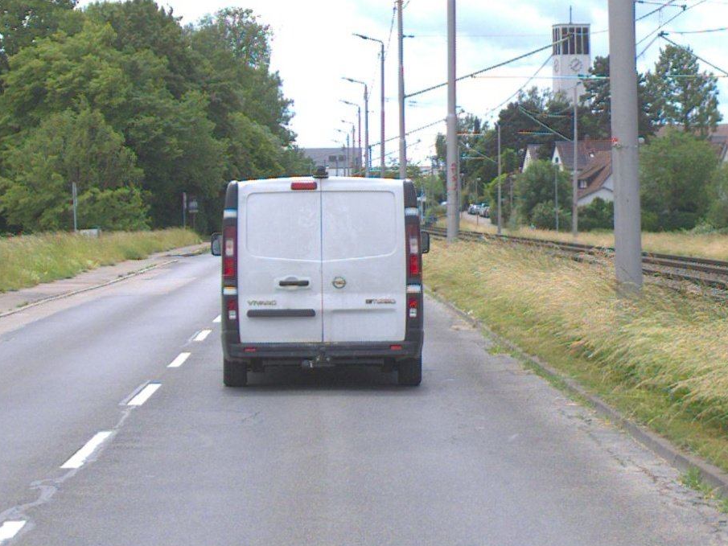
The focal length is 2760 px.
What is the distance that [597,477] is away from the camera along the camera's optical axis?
1652 cm

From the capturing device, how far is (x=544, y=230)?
136 feet

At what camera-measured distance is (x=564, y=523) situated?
14160mm

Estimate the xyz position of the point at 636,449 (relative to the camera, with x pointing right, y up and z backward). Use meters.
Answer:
(1.81, -1.16, -18.32)

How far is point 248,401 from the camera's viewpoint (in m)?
23.1

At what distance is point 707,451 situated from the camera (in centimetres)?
1729

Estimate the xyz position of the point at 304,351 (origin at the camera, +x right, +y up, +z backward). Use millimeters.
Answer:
(-516, -684, -24015)

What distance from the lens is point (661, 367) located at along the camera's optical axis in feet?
62.9

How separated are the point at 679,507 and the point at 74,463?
4.35 meters

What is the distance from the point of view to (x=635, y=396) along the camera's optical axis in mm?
21843

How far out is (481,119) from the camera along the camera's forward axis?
5620 cm

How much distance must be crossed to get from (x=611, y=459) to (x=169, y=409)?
556 centimetres

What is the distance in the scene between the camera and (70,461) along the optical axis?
17300 millimetres

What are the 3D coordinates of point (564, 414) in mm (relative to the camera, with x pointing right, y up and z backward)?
(1555, -1093, -21406)
